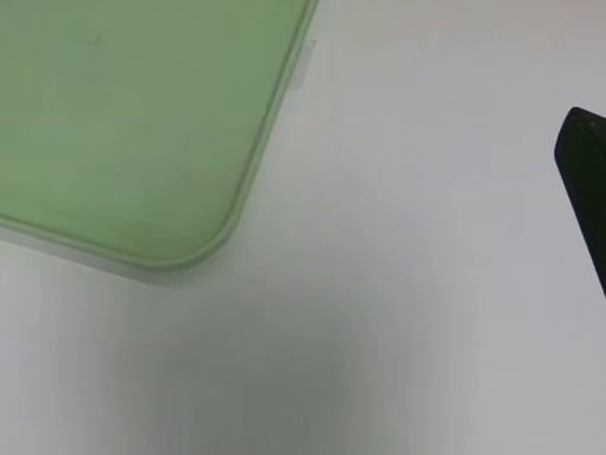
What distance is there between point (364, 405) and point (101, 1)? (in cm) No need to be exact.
As the crow flies, point (364, 405) to point (101, 1) is 25 centimetres.

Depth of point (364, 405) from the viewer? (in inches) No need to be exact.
The distance from the camera to point (364, 405) is 12 inches.

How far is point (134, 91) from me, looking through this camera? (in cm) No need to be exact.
The camera sees point (134, 91) at a depth of 37 centimetres.

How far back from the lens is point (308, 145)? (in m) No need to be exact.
The estimated depth of point (308, 145) from the camera is 0.35 metres.

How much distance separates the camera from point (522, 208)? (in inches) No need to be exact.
Point (522, 208) lies at roughly 13 inches from the camera.

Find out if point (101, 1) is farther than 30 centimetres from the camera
Yes

